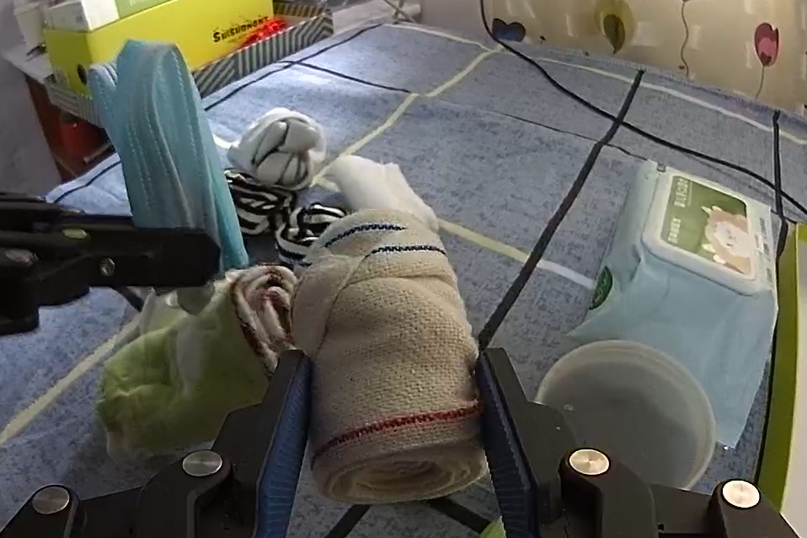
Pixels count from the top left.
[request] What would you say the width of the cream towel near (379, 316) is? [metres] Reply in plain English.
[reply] roughly 0.037 m
